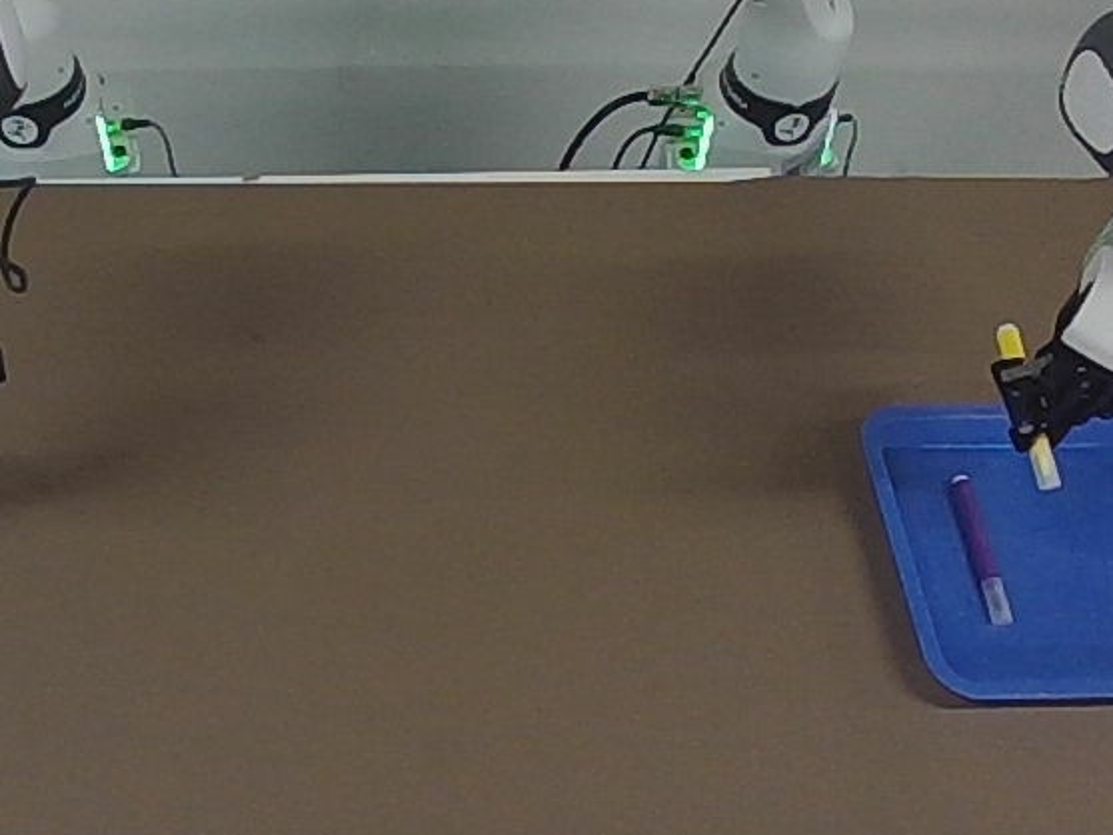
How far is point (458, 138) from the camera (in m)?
2.03
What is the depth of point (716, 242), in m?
1.21
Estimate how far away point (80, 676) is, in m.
0.93
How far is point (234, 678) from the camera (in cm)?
93.4
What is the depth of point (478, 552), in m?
1.00
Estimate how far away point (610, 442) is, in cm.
106.8
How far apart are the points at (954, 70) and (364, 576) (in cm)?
147.9
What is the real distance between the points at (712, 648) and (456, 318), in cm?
38.4
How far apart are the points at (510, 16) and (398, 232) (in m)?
0.77
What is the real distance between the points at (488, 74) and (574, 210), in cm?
77.8
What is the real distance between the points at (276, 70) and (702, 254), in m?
0.94
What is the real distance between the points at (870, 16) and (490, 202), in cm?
96.1
